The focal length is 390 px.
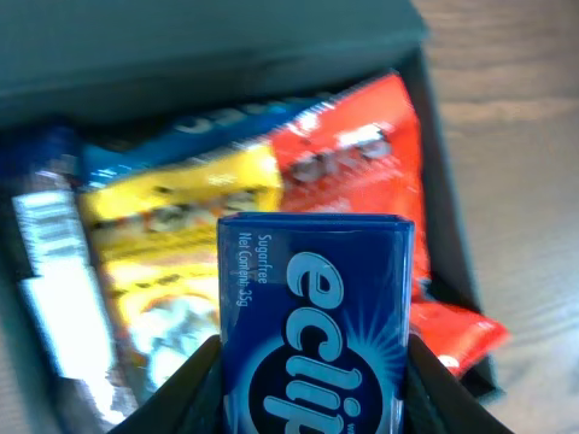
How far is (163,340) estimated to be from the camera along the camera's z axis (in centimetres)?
18.2

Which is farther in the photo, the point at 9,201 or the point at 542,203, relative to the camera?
the point at 542,203

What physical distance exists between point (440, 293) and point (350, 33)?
0.14 m

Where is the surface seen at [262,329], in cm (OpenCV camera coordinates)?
(-0.5, 2.2, 7.6)

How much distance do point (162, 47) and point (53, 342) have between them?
0.13 m

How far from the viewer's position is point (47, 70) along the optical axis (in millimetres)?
144

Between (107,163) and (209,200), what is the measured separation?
47mm

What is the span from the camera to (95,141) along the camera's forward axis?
18.0 cm

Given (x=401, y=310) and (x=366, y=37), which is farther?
(x=366, y=37)

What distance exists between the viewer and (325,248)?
0.237ft

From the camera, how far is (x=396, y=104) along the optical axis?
0.20m

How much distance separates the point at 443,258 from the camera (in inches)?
7.81

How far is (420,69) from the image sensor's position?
184 millimetres

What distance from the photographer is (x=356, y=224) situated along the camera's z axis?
0.236 feet

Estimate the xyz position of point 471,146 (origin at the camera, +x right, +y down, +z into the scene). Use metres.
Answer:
(0.132, -0.051, 0.278)

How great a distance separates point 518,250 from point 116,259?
274 mm

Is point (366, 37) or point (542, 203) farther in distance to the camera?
point (542, 203)
